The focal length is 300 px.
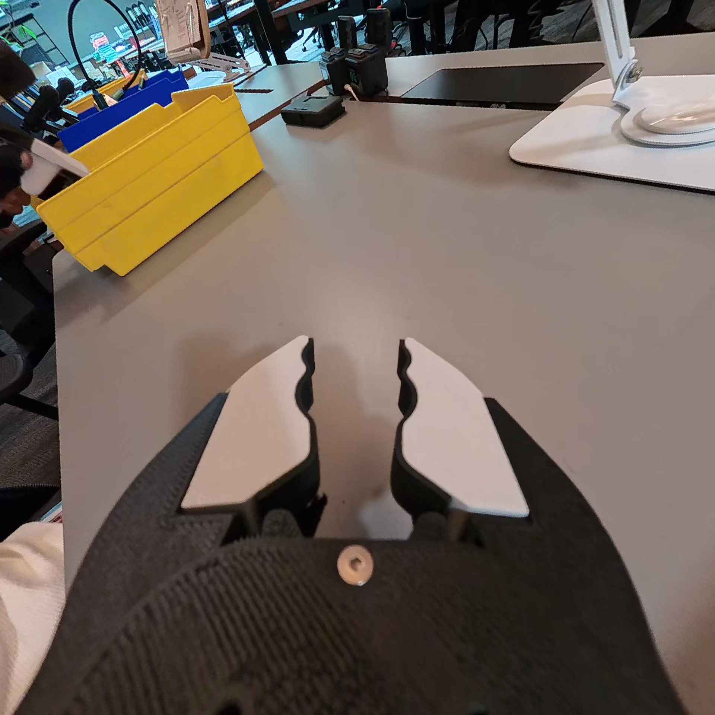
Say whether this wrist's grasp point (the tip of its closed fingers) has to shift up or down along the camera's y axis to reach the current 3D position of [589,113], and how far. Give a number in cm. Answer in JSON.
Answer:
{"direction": "up", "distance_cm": 23.6}

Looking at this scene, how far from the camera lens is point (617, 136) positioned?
26.6cm

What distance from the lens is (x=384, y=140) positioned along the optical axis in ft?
1.34

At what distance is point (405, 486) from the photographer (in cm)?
7.3

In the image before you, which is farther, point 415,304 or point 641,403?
point 415,304

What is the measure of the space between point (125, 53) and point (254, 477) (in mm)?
6604

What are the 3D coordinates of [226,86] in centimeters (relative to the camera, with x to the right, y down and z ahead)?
(-17.3, -35.9, 39.6)

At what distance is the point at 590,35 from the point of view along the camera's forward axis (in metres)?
2.04

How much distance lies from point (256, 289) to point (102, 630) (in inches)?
11.09

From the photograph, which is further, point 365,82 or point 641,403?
point 365,82

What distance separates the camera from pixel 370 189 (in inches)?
13.63

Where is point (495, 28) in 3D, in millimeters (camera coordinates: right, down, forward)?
(961, -2295, 2094)

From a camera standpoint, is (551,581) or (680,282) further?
(680,282)

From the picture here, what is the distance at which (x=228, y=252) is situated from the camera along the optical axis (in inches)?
14.15

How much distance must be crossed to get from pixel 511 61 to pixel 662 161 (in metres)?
0.35

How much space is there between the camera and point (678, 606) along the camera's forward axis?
0.11 metres

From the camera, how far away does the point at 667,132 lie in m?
0.24

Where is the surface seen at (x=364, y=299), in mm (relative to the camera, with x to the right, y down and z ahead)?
(6, -48, 248)

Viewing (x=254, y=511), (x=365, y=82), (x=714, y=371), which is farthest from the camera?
(x=365, y=82)

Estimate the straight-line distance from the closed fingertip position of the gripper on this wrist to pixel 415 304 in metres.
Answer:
0.10

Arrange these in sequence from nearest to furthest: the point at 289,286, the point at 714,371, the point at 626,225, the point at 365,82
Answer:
1. the point at 714,371
2. the point at 626,225
3. the point at 289,286
4. the point at 365,82

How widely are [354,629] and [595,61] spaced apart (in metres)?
0.59

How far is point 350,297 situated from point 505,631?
0.755 feet

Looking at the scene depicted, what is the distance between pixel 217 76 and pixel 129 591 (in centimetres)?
164.1

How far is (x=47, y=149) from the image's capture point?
1.102 feet

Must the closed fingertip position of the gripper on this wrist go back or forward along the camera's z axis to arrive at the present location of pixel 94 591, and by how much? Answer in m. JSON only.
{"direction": "back", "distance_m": 0.096}

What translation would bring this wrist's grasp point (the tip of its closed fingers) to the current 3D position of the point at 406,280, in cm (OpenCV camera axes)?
(4.0, -5.6, 10.1)
